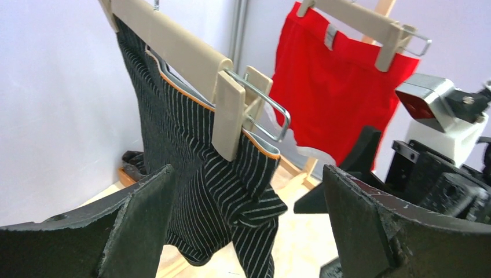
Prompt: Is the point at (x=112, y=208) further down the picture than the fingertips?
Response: Yes

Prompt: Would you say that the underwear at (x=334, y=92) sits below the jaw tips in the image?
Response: No

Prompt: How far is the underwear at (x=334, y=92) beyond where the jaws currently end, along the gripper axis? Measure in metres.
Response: ~0.248m

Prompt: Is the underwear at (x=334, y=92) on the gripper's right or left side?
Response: Right

